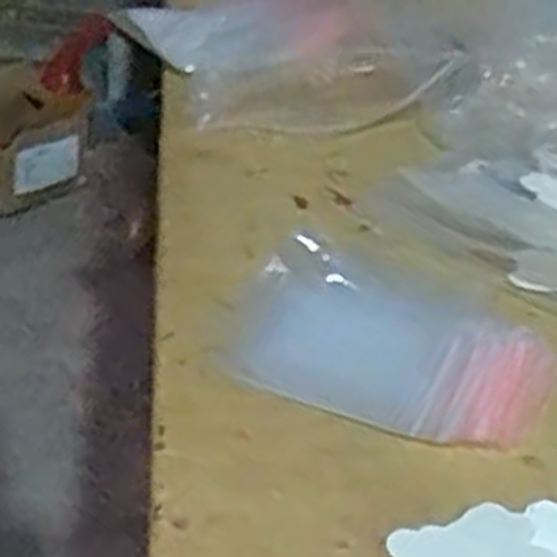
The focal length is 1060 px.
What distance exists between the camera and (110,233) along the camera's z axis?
68.88 inches

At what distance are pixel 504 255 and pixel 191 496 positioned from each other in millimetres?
223

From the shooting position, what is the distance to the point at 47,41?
202.4 cm

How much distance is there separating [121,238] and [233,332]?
1.317m

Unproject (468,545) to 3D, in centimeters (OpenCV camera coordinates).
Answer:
(6.5, 9.1, 36.6)

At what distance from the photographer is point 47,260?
177.0 centimetres

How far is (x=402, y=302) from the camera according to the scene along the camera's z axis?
0.485 m

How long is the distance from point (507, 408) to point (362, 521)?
8.9cm

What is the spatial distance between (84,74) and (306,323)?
1571 mm

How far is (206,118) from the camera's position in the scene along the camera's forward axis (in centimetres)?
61.4

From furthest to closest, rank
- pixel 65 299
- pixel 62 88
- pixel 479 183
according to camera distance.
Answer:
1. pixel 62 88
2. pixel 65 299
3. pixel 479 183

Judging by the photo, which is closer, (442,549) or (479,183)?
(442,549)

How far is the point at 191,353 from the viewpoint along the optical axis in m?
0.438

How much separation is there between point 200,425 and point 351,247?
16.4cm

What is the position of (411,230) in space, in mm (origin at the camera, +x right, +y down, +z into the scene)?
(68, -25, 542)

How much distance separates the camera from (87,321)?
1691 mm

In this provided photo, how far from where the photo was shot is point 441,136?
631mm

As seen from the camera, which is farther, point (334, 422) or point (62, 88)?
point (62, 88)

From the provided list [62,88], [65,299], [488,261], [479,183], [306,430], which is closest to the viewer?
[306,430]

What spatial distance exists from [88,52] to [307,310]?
1582mm

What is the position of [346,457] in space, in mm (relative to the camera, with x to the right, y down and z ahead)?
(26, 67, 403)

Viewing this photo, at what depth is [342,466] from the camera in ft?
1.309

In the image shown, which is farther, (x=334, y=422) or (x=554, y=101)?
(x=554, y=101)
